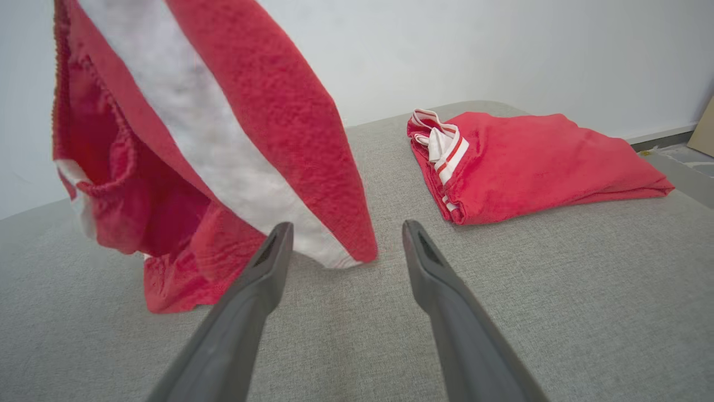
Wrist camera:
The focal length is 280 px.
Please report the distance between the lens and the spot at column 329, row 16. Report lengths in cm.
The camera is separated from the spot at column 329, row 16 by 52.5 centimeters.
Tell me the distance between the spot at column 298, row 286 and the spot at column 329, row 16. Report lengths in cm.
The real-world distance between the spot at column 298, row 286 and the spot at column 329, row 16 is approximately 54.8 centimeters.
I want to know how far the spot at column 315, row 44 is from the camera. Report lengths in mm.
The estimated depth of the spot at column 315, row 44 from the camera is 551 millimeters.
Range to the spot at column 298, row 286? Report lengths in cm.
Seen from the camera, the spot at column 298, row 286 lies at a depth of 21.4 centimeters.
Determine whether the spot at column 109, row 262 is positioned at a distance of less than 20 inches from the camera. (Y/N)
Y
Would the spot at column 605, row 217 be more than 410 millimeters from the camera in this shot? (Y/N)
N
